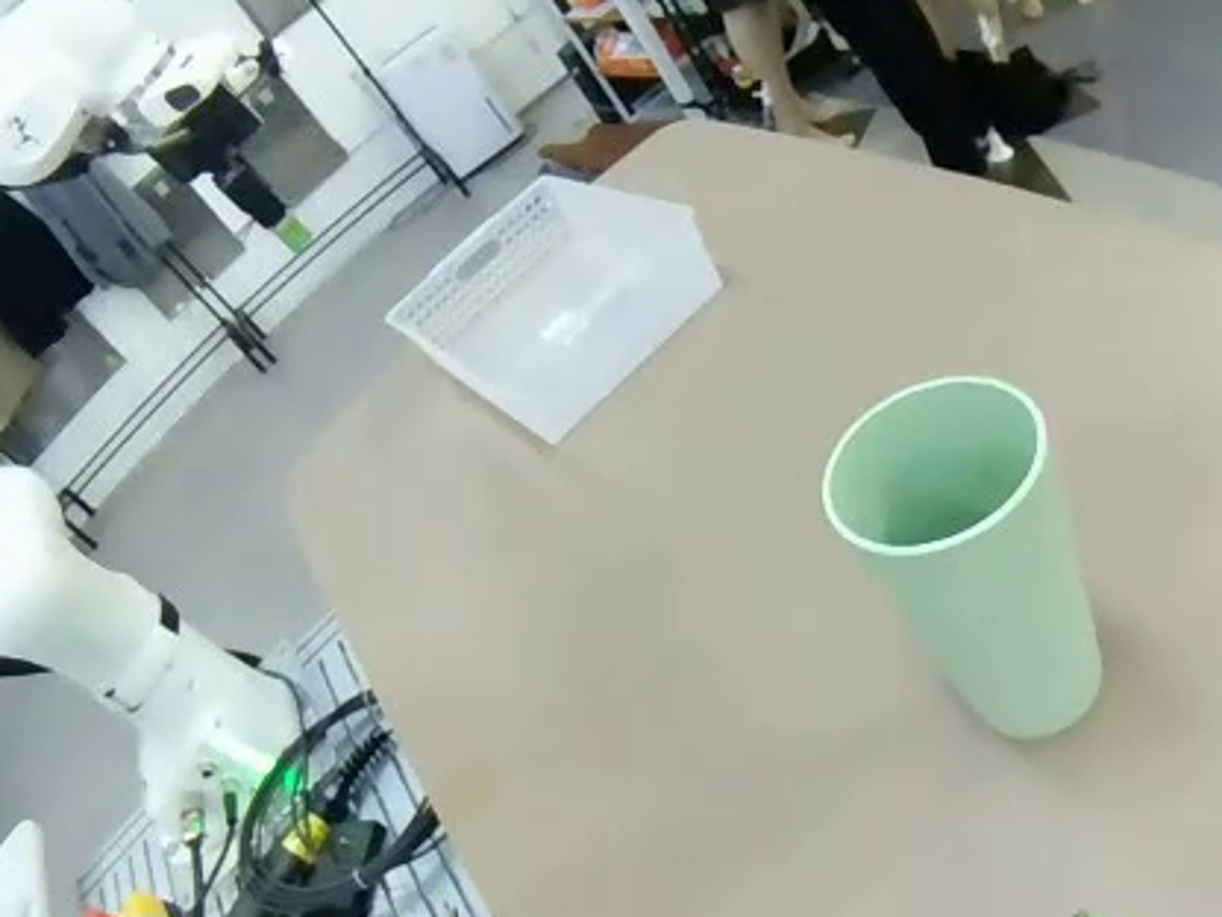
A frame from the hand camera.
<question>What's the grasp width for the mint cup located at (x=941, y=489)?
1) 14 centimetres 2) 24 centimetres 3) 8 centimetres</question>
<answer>3) 8 centimetres</answer>
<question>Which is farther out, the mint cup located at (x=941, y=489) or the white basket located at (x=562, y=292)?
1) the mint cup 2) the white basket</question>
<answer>2) the white basket</answer>
